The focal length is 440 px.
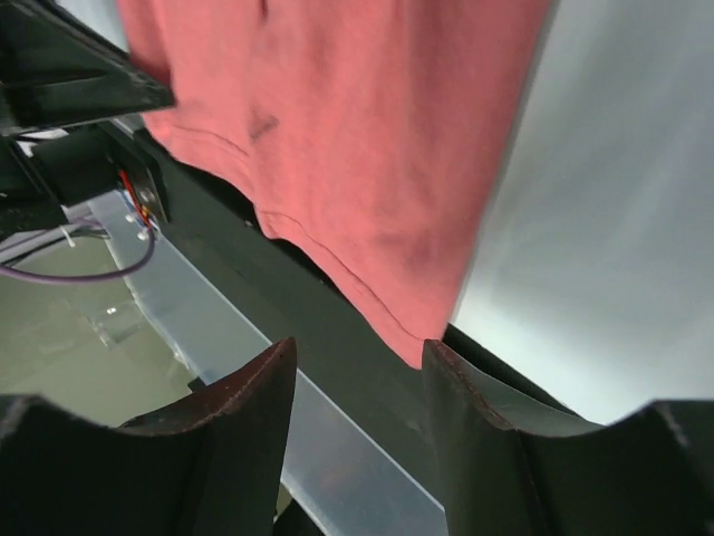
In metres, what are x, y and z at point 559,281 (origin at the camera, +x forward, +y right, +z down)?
(0.147, 0.068, 0.003)

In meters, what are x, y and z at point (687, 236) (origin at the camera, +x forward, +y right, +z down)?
(0.111, 0.085, -0.009)

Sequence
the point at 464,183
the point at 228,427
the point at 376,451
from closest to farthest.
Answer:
the point at 228,427, the point at 464,183, the point at 376,451

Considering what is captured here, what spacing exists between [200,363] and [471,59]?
2.245ft

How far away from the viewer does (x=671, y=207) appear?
0.111m

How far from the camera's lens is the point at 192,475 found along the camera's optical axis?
57mm

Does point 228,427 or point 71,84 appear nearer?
point 228,427

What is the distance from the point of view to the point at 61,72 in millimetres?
234

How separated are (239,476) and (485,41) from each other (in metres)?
0.118

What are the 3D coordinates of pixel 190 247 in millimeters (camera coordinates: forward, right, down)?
(415, -162, -24)

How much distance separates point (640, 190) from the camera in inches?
4.49

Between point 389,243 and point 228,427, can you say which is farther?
point 389,243

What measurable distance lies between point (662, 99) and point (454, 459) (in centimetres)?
9.8

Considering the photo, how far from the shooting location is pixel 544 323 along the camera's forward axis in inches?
6.27

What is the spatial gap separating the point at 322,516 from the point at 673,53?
0.655 metres

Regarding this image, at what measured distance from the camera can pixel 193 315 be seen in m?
0.555

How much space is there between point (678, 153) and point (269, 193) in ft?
0.550

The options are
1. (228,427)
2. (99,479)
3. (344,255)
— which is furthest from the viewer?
(344,255)

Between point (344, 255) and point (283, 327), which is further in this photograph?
point (283, 327)

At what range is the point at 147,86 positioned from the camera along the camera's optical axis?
24.9 cm

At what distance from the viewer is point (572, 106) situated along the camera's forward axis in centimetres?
11.5

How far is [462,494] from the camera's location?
0.096m
